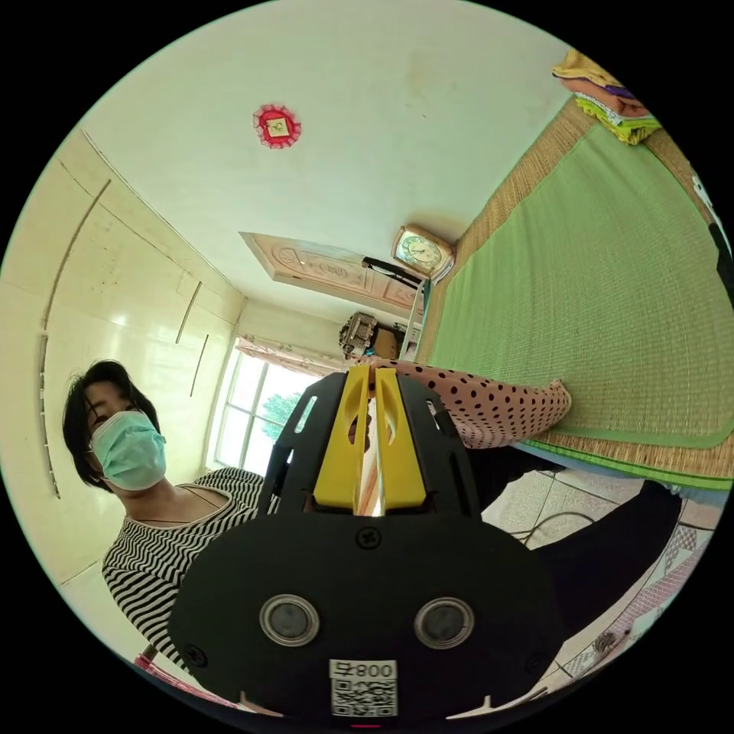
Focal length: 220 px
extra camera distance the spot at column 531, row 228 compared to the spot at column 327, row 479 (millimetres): 378
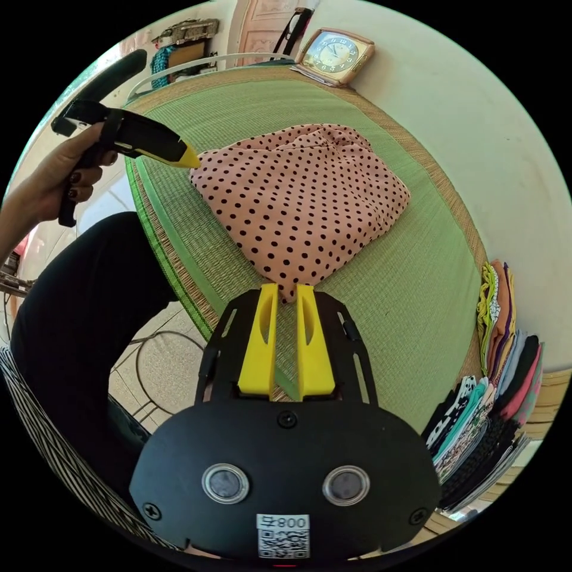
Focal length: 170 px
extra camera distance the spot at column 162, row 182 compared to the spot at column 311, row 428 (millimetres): 141
